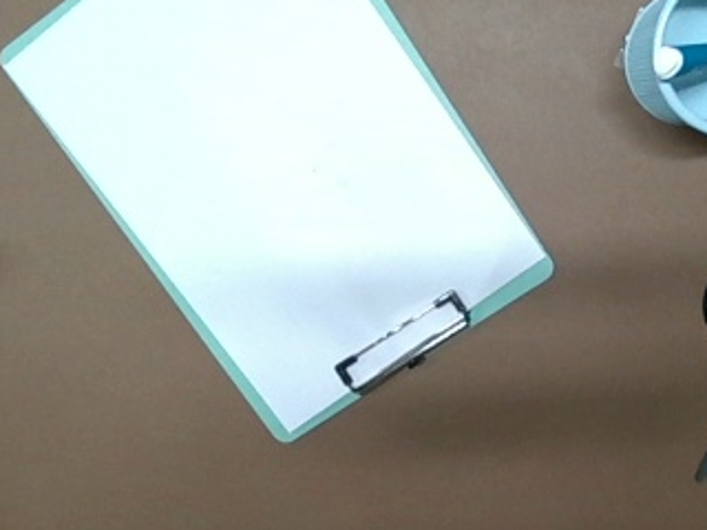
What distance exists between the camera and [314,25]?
0.542 meters

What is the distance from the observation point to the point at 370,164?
1.802ft

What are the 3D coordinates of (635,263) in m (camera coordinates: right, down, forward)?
(0.181, -0.001, 0.536)

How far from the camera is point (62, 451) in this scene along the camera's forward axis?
2.010 feet

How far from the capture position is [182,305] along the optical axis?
22.94 inches

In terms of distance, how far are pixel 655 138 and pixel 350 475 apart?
0.301m

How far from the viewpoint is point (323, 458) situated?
0.586 metres

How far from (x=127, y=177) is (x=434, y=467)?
27.8cm

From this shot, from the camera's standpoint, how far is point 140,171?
57.2 cm

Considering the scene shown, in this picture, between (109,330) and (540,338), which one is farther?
(109,330)

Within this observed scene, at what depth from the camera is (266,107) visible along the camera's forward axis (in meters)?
0.554

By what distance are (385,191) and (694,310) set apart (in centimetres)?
21.4

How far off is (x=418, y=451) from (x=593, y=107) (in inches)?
9.96

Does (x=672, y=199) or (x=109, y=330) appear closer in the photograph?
(x=672, y=199)

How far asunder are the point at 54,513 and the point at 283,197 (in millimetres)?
284

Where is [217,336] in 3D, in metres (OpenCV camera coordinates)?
(-0.089, 0.049, 0.582)

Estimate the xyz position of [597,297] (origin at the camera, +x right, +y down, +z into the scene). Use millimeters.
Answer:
(159, 21, 543)

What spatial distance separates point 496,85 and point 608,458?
0.843 feet

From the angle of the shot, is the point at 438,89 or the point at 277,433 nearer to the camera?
the point at 438,89

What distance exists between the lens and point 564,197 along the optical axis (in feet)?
1.761

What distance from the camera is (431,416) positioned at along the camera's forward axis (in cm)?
57.0
